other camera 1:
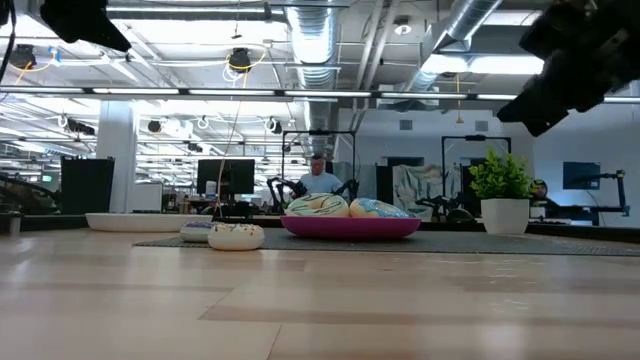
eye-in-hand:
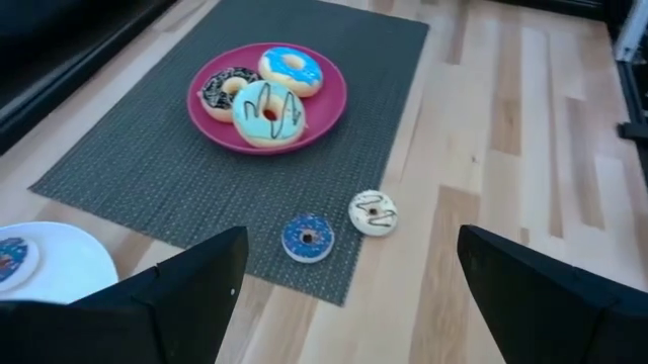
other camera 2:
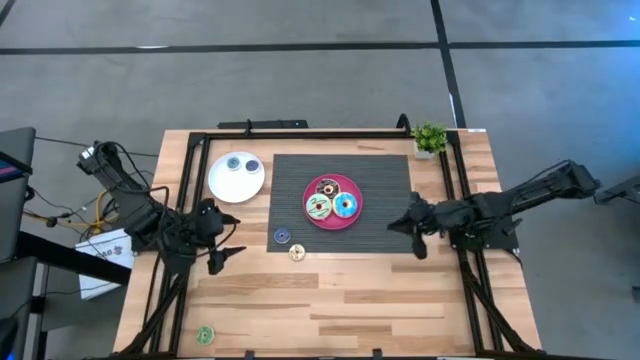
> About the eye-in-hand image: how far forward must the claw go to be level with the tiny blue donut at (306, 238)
Approximately 187mm.
